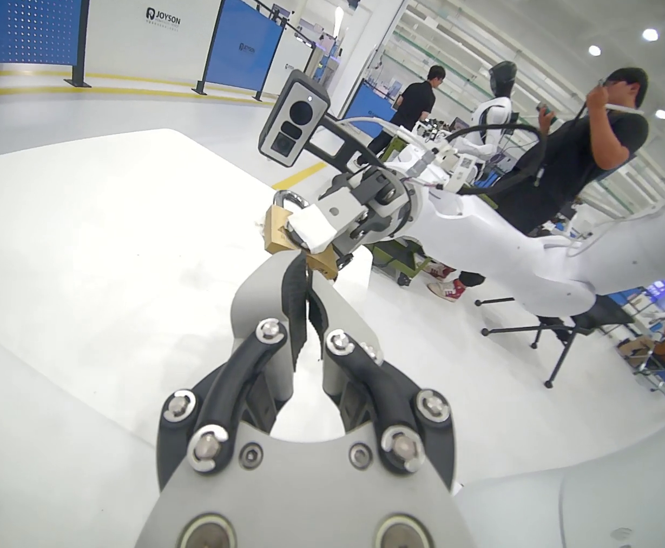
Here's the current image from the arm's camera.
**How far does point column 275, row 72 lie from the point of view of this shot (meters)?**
It's about 3.857 meters away.

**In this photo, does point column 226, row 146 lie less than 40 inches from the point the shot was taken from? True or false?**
False.

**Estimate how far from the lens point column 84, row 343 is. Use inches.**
Approximately 8.4 inches.

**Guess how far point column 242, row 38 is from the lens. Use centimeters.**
That's 291.9 centimeters.

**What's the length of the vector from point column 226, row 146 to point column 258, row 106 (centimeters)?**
Roughly 197.4 centimeters in a straight line.

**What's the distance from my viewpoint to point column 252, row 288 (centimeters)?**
Its depth is about 10.6 centimeters.

